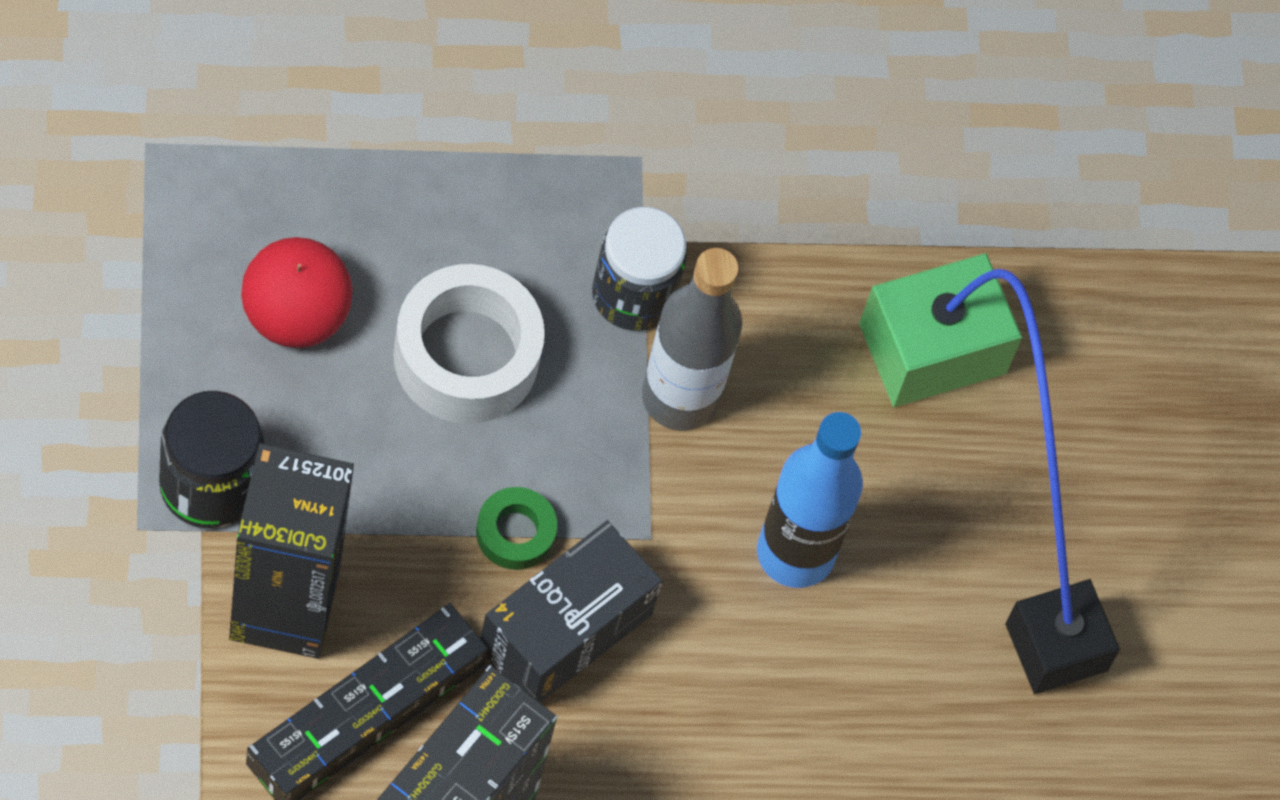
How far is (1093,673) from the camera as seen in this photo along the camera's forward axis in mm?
3612

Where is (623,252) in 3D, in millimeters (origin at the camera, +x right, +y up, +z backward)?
(-12, 110, -3609)

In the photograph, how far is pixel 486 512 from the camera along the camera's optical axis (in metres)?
3.599

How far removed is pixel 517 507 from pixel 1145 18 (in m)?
1.401

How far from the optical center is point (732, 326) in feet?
11.580

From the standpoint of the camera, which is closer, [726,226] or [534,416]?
[534,416]

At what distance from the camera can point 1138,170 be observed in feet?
15.507

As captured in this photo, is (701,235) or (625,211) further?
(701,235)

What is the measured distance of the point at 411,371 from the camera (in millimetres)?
3611

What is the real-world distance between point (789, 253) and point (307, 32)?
1080 millimetres

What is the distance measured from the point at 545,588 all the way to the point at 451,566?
10.6cm

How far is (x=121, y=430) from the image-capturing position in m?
4.505

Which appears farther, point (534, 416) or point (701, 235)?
point (701, 235)

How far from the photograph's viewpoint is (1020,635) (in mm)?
3598

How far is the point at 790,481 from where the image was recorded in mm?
3493

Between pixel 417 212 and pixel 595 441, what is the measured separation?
23.1 centimetres

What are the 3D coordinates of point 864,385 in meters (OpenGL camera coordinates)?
(0.172, 0.011, -3.696)
